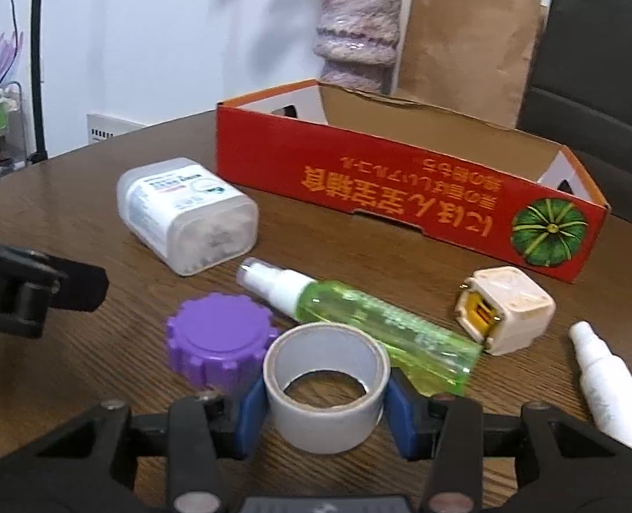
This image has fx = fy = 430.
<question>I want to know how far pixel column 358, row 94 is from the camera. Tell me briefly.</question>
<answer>The camera is separated from pixel column 358, row 94 by 0.524 metres.</answer>
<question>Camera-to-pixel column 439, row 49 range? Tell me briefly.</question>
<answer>In camera coordinates, pixel column 439, row 49 has a depth of 0.588 metres.</answer>
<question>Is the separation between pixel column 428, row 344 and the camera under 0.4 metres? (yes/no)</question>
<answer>yes</answer>
